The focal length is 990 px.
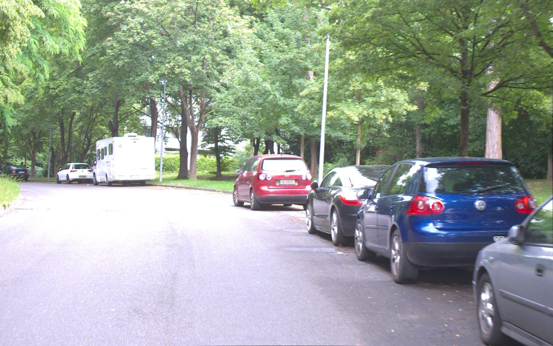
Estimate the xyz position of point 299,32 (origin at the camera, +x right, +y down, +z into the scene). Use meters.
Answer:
(1.00, -5.45, 39.41)

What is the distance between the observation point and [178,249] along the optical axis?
52.8 ft

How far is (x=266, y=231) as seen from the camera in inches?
785

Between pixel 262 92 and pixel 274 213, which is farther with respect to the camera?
pixel 262 92

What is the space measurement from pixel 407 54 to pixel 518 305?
1595cm

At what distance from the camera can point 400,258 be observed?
39.3 feet

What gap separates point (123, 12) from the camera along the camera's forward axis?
5485 cm

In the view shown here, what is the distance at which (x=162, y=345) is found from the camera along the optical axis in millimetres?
8039

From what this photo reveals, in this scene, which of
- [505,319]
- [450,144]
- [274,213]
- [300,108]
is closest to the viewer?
[505,319]

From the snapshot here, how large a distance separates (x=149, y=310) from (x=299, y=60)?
95.6ft

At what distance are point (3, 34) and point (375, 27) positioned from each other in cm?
1100

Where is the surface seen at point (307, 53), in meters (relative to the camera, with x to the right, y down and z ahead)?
(1.28, -4.52, 38.85)

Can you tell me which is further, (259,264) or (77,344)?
(259,264)

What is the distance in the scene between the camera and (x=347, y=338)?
8.33m

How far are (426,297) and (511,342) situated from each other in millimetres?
3219

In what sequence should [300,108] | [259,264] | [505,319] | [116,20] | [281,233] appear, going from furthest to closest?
[116,20] → [300,108] → [281,233] → [259,264] → [505,319]

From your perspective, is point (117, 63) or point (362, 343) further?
point (117, 63)

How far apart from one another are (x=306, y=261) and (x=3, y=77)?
16.3m

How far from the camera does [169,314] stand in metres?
9.64

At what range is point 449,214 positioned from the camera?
11.2 m

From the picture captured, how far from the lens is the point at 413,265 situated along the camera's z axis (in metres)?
11.4

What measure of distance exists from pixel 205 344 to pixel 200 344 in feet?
0.15

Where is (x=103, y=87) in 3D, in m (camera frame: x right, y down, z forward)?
(-9.27, -4.42, 53.54)
